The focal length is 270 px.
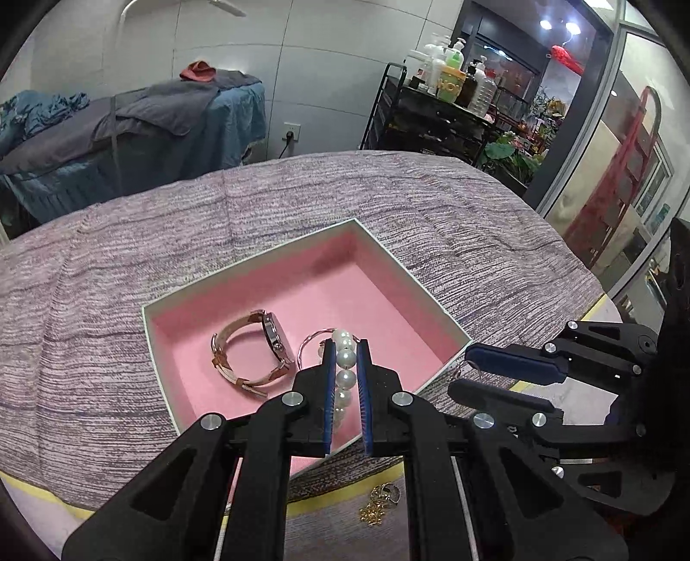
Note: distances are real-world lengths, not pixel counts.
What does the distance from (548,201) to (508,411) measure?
1.875 metres

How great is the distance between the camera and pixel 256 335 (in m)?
0.208

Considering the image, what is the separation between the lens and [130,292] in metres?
0.199

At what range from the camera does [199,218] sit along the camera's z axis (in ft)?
0.912

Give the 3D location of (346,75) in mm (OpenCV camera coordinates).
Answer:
(9, -935, 958)

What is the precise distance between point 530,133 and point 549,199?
3170 mm

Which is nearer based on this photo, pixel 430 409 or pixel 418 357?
pixel 430 409

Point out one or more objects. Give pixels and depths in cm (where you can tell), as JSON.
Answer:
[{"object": "pearl bracelet", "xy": [345, 378]}, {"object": "watch", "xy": [255, 354], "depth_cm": 19.7}, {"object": "silver hoop", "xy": [311, 345]}, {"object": "white box", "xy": [250, 270], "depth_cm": 20.2}]

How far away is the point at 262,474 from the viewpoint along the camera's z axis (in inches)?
1.98

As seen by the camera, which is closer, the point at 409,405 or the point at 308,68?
the point at 409,405

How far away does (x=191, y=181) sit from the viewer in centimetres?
32.5

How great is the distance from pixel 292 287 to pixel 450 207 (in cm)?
25.6

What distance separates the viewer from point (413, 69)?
0.677 meters

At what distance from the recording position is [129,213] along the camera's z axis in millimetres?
265

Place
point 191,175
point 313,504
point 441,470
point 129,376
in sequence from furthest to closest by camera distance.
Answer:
point 191,175 > point 129,376 > point 313,504 > point 441,470

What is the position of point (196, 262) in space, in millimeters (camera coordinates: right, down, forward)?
(-150, -17, 239)

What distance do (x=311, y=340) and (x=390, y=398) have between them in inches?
5.42

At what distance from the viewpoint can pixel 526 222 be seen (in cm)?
41.8
